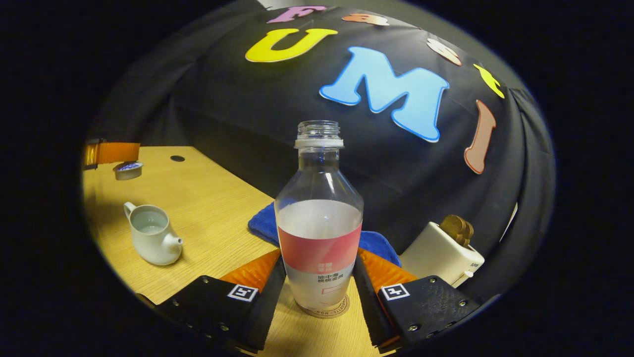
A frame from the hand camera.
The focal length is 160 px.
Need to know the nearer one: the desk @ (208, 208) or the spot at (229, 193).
the desk @ (208, 208)

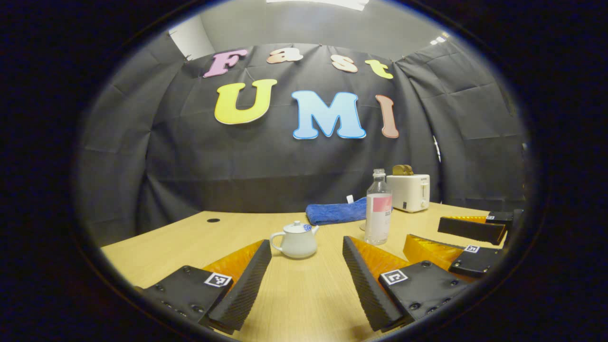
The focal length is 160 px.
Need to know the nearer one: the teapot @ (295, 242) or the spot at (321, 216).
the teapot @ (295, 242)

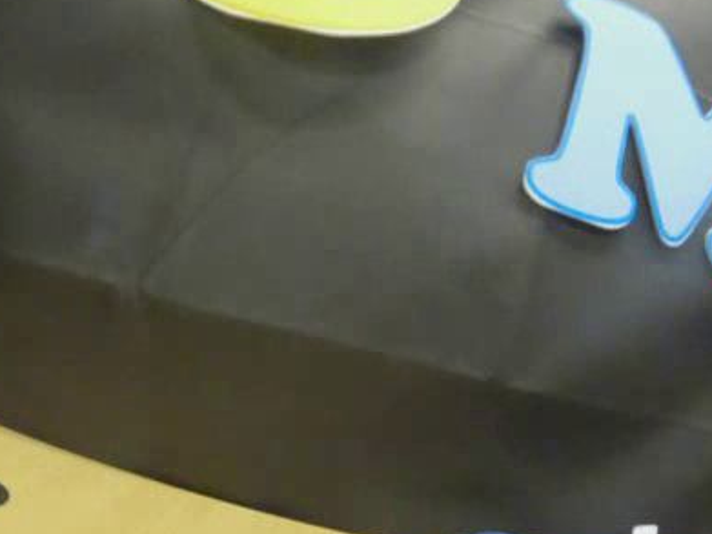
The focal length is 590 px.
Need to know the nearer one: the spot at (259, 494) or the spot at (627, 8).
the spot at (259, 494)

